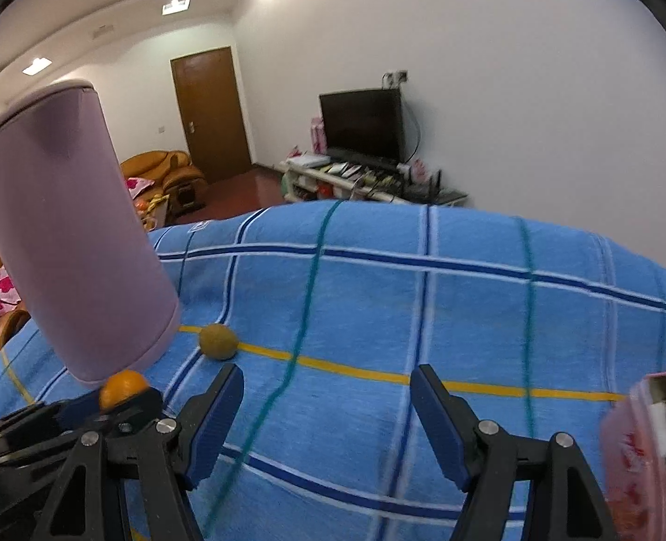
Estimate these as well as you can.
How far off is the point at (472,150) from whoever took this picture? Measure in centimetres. The camera is 119.8 cm from the point at (472,150).
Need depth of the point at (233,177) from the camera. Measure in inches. Somewhere near 157.5 in.
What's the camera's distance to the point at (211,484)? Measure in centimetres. The point at (211,484) sits about 10.8 cm away.
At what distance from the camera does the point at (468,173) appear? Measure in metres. 1.278 m.
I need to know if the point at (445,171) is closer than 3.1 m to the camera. Yes.
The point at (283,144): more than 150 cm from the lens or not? Yes.
